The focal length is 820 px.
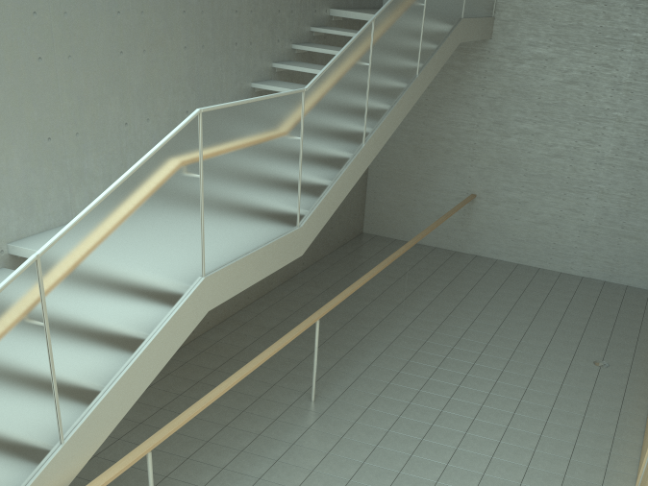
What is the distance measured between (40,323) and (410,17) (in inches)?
224

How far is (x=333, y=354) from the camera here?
879 cm

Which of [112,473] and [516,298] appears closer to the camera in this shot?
[112,473]

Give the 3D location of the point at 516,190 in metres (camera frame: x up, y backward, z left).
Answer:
(0.72, -12.40, -2.76)

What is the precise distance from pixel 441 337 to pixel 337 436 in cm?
280

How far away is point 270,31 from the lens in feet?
31.7

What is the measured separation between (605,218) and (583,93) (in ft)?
5.36

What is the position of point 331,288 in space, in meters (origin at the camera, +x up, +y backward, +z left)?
(-0.57, -10.83, -0.09)

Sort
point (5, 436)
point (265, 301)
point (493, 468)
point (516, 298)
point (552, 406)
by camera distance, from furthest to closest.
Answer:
point (516, 298), point (265, 301), point (552, 406), point (493, 468), point (5, 436)

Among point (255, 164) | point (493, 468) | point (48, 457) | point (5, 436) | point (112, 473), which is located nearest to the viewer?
point (5, 436)

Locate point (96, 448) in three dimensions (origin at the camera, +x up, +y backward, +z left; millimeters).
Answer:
(-1154, -4733, 1333)

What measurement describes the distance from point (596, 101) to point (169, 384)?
7141 millimetres

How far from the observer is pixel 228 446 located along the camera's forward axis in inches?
267

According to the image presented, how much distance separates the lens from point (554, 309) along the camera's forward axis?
1075 centimetres

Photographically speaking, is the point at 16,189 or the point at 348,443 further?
the point at 348,443

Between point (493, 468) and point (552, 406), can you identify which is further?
point (552, 406)

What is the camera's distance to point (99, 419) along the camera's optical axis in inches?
186

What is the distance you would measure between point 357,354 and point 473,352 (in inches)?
52.9

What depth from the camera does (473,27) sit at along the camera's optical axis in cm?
1114

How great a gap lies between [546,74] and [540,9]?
2.47 ft

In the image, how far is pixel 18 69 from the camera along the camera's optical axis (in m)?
6.28

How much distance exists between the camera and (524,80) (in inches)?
476

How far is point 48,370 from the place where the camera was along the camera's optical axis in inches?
170
